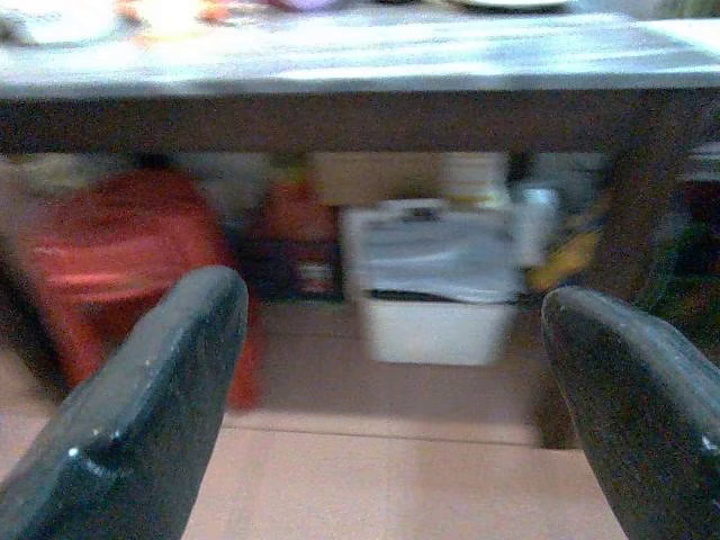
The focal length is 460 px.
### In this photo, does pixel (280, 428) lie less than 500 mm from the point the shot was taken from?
nope

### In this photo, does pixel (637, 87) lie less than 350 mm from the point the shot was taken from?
nope

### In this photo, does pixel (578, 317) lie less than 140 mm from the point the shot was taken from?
yep

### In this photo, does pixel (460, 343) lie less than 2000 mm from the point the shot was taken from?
yep

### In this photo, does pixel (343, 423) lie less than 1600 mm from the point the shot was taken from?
yep

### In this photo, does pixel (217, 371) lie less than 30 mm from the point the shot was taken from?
nope

